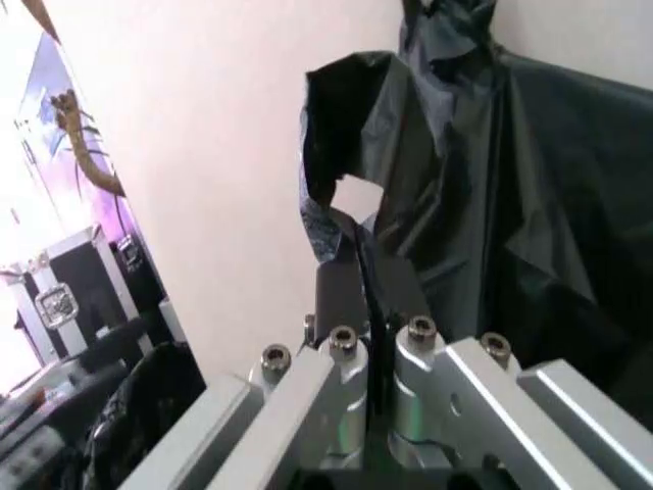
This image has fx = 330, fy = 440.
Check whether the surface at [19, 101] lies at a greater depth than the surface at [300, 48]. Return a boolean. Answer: true
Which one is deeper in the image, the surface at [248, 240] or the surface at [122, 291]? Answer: the surface at [122, 291]
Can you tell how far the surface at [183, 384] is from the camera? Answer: 72.6 cm
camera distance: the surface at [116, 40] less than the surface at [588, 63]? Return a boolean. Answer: false
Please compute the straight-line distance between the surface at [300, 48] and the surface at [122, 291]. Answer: 92.6 cm
